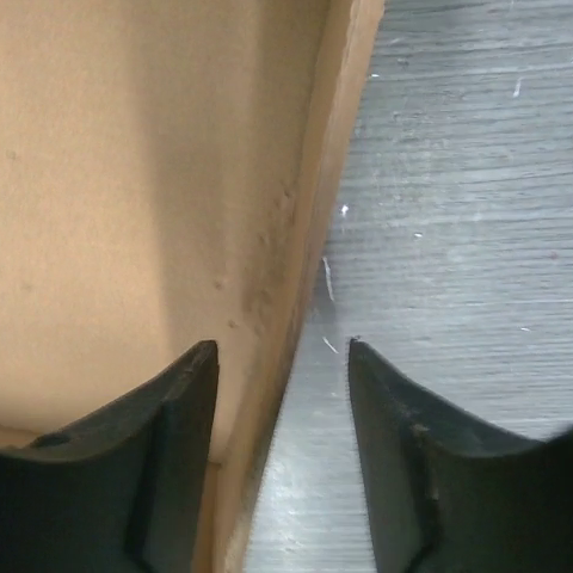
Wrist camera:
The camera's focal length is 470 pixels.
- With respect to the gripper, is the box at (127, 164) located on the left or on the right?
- left
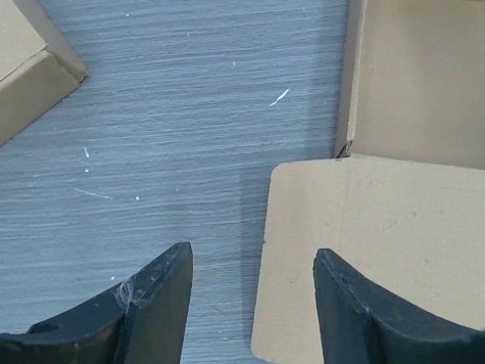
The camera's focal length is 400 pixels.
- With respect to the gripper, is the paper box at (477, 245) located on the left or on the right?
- right
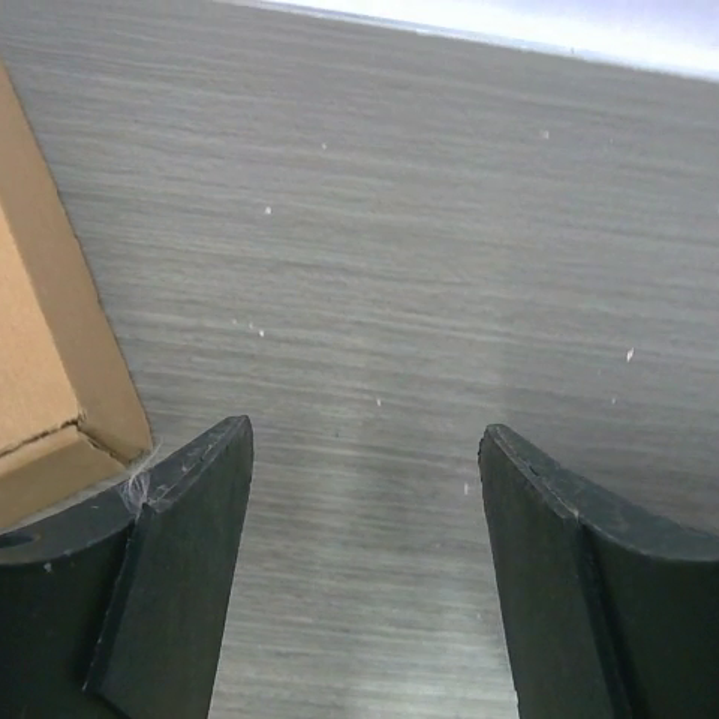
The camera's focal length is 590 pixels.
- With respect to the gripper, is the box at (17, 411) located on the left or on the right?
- left
